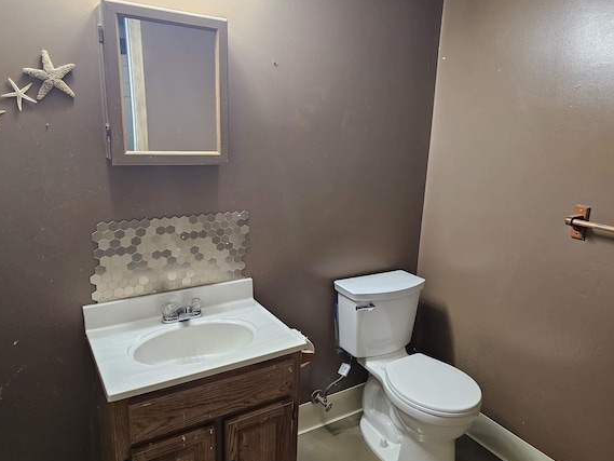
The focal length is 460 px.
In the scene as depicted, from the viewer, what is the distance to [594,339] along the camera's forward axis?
170 cm

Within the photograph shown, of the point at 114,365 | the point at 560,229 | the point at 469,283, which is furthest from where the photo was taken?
the point at 469,283

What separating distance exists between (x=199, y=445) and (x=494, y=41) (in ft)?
6.37

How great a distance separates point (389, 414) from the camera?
7.06 ft

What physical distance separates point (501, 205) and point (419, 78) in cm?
73

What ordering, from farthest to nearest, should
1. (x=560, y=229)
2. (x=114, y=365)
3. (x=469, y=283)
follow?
1. (x=469, y=283)
2. (x=560, y=229)
3. (x=114, y=365)

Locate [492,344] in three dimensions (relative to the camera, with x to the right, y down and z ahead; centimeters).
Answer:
(86, 53, 208)

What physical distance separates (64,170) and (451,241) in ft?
5.55

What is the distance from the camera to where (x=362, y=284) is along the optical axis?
212cm

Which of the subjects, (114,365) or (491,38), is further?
(491,38)

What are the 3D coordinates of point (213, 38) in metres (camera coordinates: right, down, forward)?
(-0.32, -0.65, 1.57)

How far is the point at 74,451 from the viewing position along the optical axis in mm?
1705

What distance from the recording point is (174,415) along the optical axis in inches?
52.7

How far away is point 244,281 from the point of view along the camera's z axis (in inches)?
74.8

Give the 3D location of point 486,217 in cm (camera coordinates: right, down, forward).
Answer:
(82, -6, 206)

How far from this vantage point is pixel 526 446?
198 cm

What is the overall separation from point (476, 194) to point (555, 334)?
0.68m

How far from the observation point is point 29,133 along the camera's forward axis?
1437 millimetres

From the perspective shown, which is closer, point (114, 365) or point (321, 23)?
point (114, 365)

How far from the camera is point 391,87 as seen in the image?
2.11 metres

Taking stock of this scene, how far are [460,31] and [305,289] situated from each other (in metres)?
1.39

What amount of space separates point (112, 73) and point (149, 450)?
1.13 meters

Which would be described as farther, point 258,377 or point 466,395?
point 466,395
